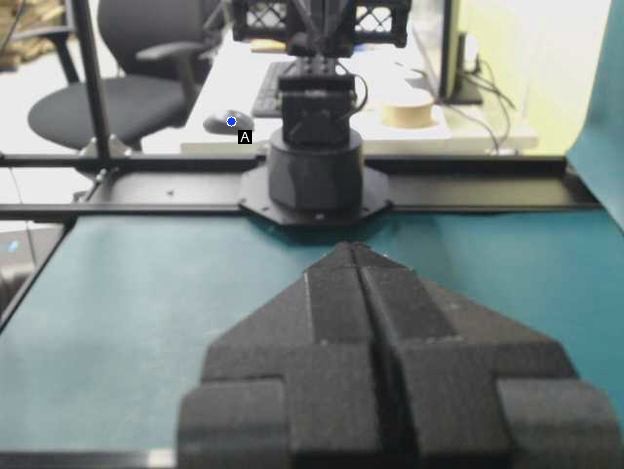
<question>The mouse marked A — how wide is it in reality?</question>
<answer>Roughly 3.9 cm.</answer>
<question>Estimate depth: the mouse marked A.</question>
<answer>98.5 cm.</answer>
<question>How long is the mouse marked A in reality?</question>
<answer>About 8.0 cm.</answer>
